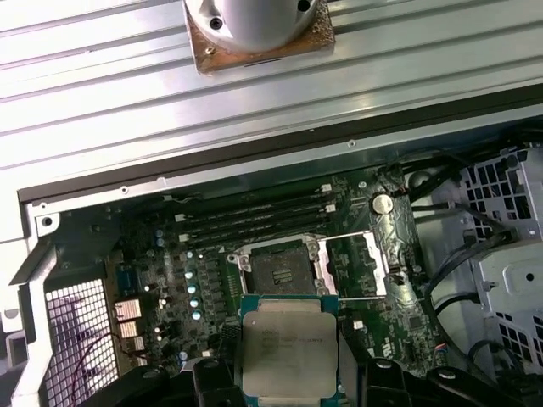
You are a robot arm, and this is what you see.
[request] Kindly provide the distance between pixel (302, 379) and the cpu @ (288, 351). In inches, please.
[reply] 0.6
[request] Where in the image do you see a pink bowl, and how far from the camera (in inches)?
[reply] no pink bowl in this image
